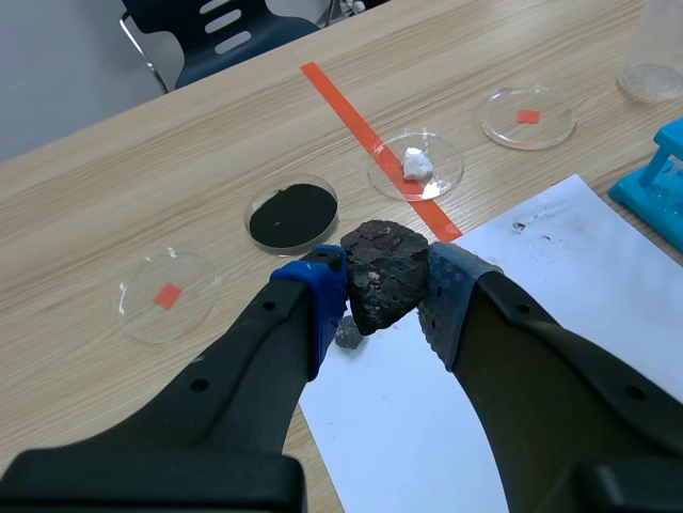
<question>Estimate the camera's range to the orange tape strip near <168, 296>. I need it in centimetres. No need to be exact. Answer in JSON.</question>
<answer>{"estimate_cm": 36}</answer>
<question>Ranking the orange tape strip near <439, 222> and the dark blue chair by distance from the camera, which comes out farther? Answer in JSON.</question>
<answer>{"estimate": "dark blue chair"}</answer>
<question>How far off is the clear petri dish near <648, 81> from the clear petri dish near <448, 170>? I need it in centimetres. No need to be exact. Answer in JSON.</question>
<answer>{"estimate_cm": 21}</answer>
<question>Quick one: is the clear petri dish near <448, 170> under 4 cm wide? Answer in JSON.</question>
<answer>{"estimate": false}</answer>
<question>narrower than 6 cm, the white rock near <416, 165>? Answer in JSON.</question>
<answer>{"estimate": true}</answer>
